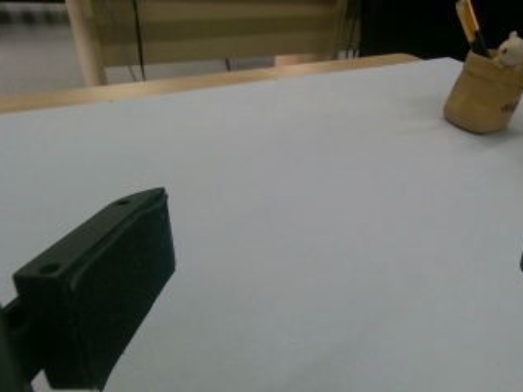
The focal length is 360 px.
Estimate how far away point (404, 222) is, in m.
0.257
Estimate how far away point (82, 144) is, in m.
0.285
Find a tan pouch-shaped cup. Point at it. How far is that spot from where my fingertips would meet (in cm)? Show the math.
Where the fingertips would meet: at (340, 219), depth ≈ 11.4 cm
Tan pouch-shaped cup: at (484, 97), depth ≈ 38.0 cm
Forward = object depth - fingertip depth = 38.0 - 11.4 = 26.6 cm
Right of the fingertips ≈ 17.8 cm
Down from the fingertips ≈ -11.4 cm
Distance = √(forward² + right² + down²) = √(26.6² + 17.8² + (-11.4)²) = 34.0 cm
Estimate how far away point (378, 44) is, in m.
1.555
